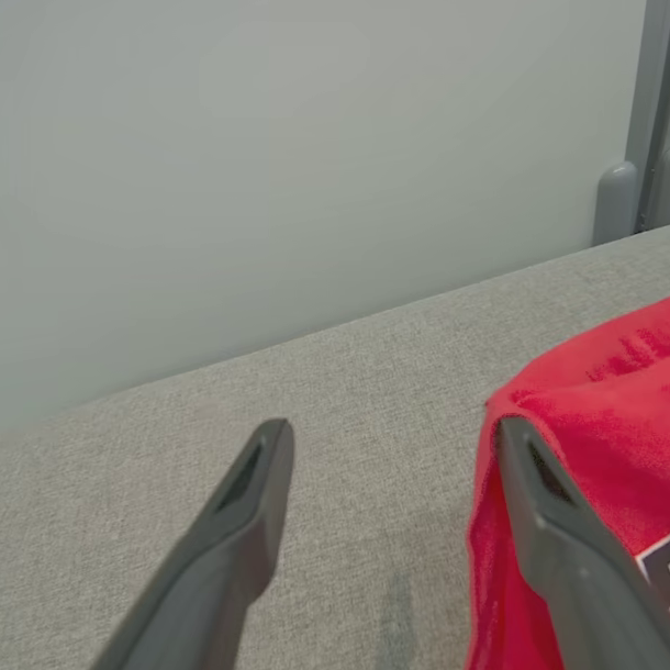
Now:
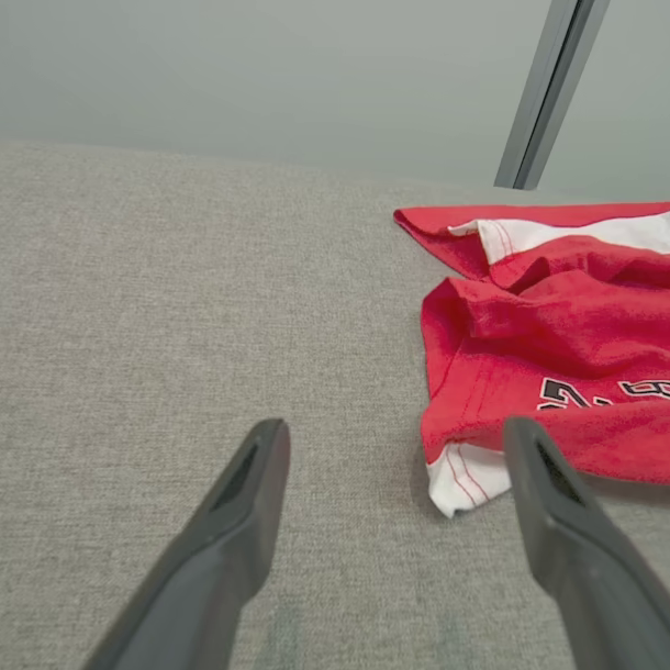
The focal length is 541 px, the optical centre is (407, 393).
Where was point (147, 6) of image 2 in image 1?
[152, 151]
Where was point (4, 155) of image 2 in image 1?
[68, 504]
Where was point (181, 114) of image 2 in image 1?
[234, 248]
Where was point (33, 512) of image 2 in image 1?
out of view
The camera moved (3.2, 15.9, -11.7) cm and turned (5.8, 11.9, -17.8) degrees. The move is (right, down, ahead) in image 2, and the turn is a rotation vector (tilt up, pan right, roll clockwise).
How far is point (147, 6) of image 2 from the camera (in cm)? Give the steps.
In image 1: (152, 151)
Lens distortion: too large to triangulate
Estimated depth ~ 49.3 cm
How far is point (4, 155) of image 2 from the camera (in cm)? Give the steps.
In image 1: (68, 504)
Lens distortion: too large to triangulate
Estimated depth ~ 31.7 cm
